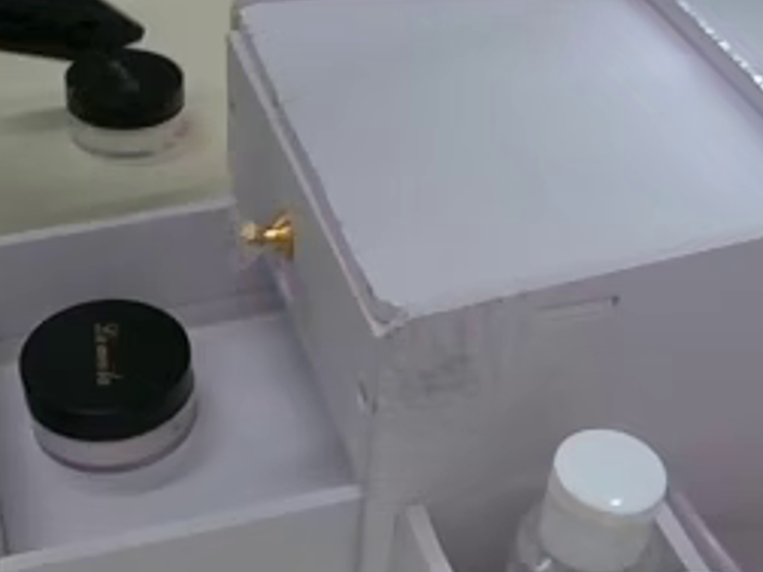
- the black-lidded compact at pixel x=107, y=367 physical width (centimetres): 5
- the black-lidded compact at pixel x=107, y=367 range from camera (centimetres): 36
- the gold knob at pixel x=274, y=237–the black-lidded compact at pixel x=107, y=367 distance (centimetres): 7
